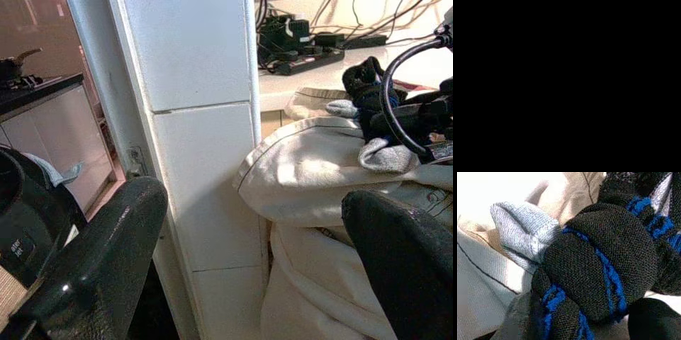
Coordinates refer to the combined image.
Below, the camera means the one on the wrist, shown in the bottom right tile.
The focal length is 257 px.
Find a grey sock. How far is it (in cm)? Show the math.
Position in the image: (521, 227)
Opposite edges: (505, 249), (535, 206)
Apparent size = √((535 - 505)² + (249 - 206)²) = 52 px
Real size ≈ 2.4 cm
Distance from the camera = focal length · real size / apparent size = 257 · 2.4 / 52 = 11.9 cm
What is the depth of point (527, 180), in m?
0.265
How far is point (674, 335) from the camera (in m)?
0.069
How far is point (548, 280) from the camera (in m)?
0.092
